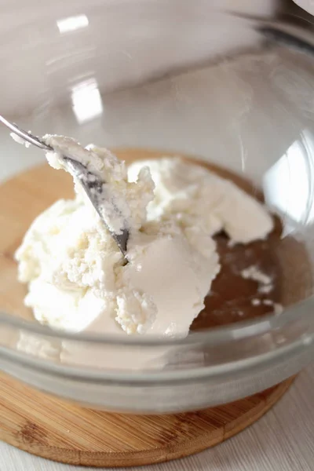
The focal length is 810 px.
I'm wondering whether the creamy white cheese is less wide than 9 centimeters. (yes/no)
no
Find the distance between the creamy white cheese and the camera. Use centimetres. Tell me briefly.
41.4 centimeters.
